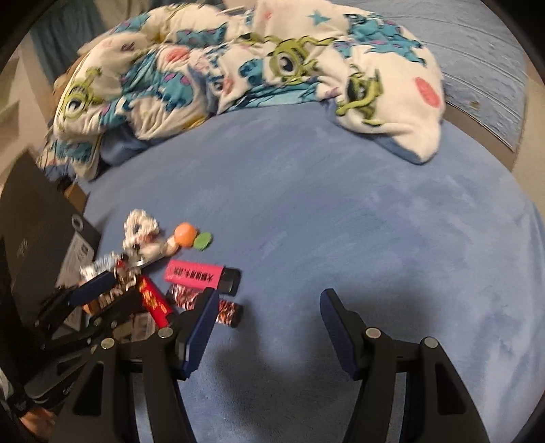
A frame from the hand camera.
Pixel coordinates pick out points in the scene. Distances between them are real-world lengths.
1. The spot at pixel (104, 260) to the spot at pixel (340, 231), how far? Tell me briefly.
Just about 250 millimeters.
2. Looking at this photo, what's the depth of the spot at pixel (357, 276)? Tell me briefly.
Approximately 137 millimeters.
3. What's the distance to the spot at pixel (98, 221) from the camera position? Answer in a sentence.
The camera is 341 millimeters from the spot at pixel (98, 221).
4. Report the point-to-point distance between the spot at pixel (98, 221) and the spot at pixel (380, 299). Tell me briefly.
Around 499 millimeters, point to point.
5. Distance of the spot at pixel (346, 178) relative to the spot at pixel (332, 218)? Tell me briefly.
~57 millimeters
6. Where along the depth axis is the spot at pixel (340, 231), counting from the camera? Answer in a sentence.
Its depth is about 164 millimeters.
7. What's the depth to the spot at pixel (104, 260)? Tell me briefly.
Looks like 184 millimeters.
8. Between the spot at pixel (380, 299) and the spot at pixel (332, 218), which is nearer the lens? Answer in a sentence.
The spot at pixel (380, 299) is nearer the lens.
